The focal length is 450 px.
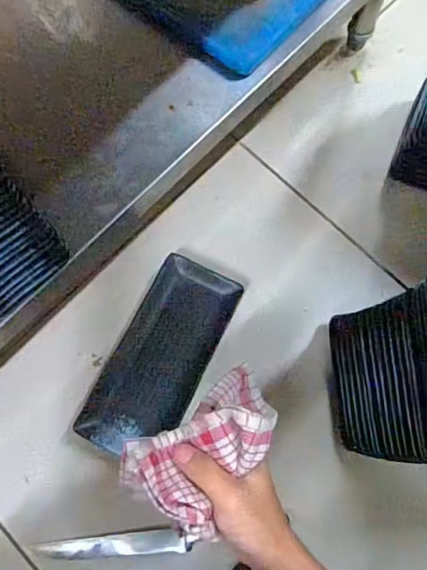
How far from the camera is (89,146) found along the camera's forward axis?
52.4cm

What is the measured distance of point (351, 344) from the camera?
548 millimetres

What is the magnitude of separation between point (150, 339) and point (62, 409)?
15.1cm

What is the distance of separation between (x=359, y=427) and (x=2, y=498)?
0.452 metres

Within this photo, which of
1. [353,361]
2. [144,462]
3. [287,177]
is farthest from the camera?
[287,177]

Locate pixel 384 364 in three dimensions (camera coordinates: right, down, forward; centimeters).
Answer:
(18.4, 8.5, 48.6)

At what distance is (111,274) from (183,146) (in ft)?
0.660

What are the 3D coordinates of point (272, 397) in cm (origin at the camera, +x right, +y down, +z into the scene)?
(8.1, 15.4, 61.8)

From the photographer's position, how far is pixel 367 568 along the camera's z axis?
563 millimetres

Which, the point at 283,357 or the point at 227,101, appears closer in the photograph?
the point at 227,101

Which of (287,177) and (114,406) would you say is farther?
(287,177)

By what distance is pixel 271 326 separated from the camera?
0.630 meters

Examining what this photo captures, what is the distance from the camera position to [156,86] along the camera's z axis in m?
0.554

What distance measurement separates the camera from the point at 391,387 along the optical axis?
18.63 inches

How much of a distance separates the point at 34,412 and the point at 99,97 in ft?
1.339

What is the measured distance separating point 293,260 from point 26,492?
46.3cm

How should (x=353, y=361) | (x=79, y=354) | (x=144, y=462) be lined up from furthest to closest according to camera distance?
(x=79, y=354)
(x=353, y=361)
(x=144, y=462)

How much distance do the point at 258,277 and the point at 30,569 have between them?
473 mm

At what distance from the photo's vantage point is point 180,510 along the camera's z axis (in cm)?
34.3

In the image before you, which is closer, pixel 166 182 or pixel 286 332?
pixel 166 182

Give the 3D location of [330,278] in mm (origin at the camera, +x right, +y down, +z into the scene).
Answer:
(161, -8, 619)

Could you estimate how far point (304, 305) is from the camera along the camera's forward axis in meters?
0.625

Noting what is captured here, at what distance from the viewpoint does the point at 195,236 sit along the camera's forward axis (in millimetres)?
653
